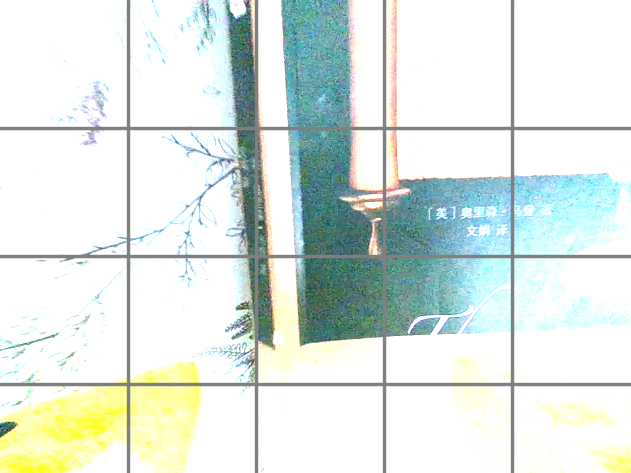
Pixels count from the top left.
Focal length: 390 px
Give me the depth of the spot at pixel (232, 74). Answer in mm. roughly 116 mm
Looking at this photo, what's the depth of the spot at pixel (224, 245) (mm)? roughly 115 mm
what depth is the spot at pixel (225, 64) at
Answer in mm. roughly 116 mm
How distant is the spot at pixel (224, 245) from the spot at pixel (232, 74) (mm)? roughly 52 mm
